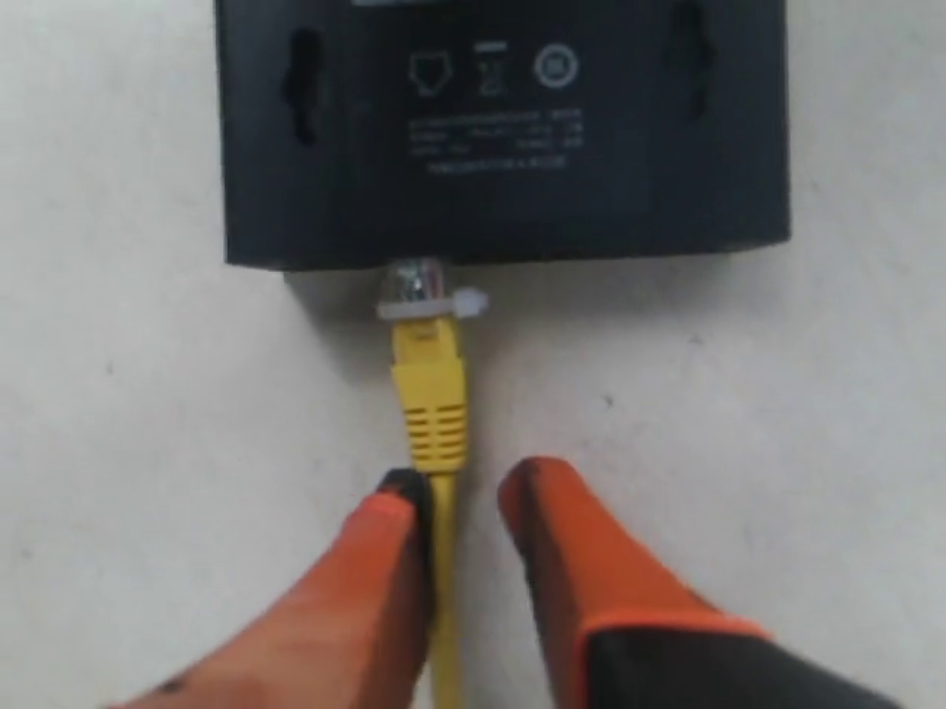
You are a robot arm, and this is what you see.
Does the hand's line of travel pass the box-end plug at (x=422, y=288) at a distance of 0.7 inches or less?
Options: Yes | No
No
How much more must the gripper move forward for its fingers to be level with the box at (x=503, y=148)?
0.008 metres
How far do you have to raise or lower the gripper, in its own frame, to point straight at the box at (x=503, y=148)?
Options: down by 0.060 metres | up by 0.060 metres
up by 0.060 metres
